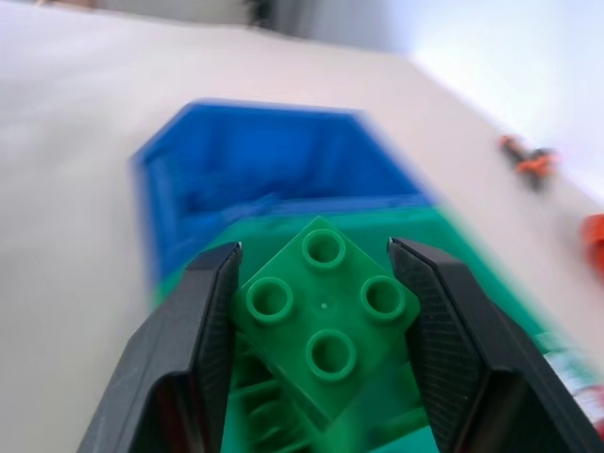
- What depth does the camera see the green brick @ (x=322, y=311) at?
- 0.077 meters.
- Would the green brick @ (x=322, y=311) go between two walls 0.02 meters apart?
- No.
